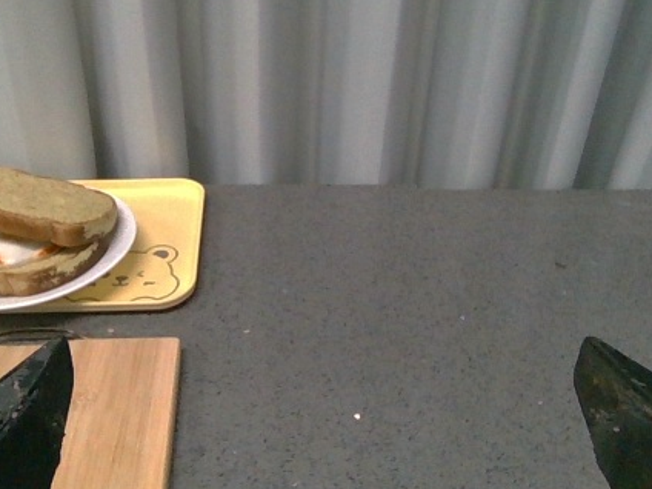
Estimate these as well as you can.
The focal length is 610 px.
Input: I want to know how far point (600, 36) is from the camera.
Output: 26.0 inches
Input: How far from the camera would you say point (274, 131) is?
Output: 28.1 inches
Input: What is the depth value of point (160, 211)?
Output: 26.0 inches
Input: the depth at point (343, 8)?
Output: 25.7 inches
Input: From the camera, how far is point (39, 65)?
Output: 24.4 inches
